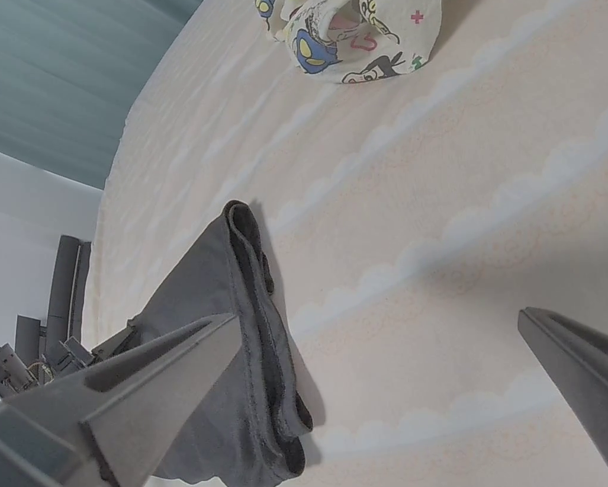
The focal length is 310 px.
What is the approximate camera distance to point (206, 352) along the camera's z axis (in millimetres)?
89

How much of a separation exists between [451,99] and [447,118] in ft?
0.04

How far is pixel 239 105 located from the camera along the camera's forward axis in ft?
1.12

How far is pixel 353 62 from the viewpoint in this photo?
0.20 meters

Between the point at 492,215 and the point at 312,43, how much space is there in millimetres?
162

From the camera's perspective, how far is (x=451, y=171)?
0.459ft

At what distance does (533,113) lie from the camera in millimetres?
108

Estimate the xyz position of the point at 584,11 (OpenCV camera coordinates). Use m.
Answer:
(0.140, -0.111, 0.083)

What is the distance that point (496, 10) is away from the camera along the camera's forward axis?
123 millimetres

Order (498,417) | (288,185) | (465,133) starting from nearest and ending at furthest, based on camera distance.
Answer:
(498,417) < (465,133) < (288,185)

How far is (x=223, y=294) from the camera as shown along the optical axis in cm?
24.6

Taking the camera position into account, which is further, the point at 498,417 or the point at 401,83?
the point at 401,83

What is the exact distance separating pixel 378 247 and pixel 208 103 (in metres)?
0.39

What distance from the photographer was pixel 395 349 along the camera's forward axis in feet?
0.50

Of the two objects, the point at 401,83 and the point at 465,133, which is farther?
the point at 401,83

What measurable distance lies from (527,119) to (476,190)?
43 mm

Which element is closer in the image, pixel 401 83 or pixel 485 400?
pixel 485 400

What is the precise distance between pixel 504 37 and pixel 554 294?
138 mm

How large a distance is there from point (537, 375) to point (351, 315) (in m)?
0.10

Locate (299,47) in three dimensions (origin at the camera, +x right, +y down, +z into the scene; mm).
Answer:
(-8, -138, 193)

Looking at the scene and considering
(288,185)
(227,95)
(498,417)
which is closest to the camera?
(498,417)

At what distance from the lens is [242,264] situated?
0.779ft

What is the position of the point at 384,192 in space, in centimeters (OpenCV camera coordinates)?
(4.6, -2.9, 17.1)
